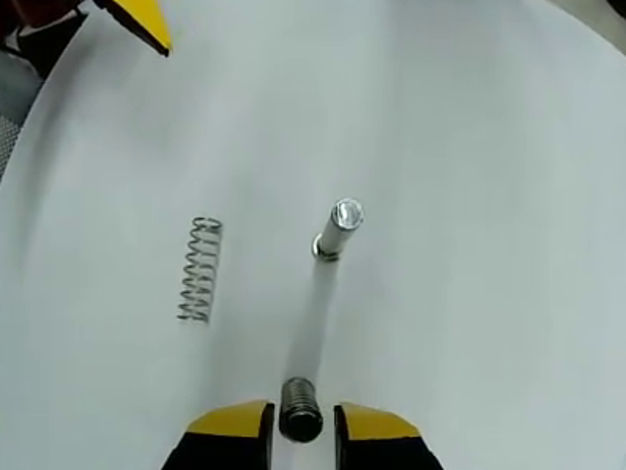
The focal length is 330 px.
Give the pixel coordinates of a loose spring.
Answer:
(201, 268)

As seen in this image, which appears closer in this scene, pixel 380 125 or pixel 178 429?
pixel 178 429

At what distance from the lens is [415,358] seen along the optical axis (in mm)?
161

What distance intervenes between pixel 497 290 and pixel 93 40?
0.36 m

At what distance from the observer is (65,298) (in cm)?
15.3

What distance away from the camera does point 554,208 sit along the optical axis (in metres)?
0.19

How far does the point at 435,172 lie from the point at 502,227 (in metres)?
0.06

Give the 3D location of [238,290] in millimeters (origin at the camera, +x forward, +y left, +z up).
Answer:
(163, 37, -28)

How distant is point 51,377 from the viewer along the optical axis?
0.457 feet

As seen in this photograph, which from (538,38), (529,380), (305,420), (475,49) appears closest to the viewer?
(305,420)

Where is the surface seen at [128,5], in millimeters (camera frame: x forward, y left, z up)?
(110, 83, 109)

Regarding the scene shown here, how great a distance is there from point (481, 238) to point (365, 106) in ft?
0.35

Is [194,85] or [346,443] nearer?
[346,443]

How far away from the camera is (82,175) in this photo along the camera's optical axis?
17.2 centimetres

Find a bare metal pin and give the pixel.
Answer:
(335,231)

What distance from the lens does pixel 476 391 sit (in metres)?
0.16

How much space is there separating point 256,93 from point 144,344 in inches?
6.31

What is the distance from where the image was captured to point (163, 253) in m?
0.17

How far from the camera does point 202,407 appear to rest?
146 mm
